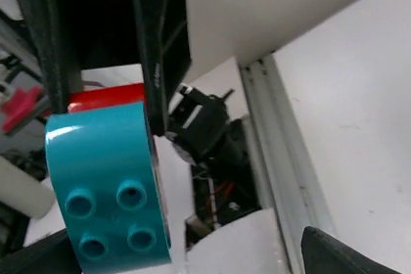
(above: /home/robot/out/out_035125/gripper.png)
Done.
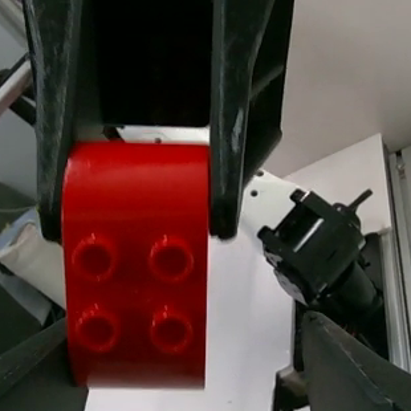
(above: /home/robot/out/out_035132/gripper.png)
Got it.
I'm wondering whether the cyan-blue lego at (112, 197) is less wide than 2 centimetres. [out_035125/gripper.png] no
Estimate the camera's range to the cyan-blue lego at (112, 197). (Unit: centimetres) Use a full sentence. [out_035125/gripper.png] The distance between the camera and the cyan-blue lego at (112, 197) comes out to 12.2 centimetres.
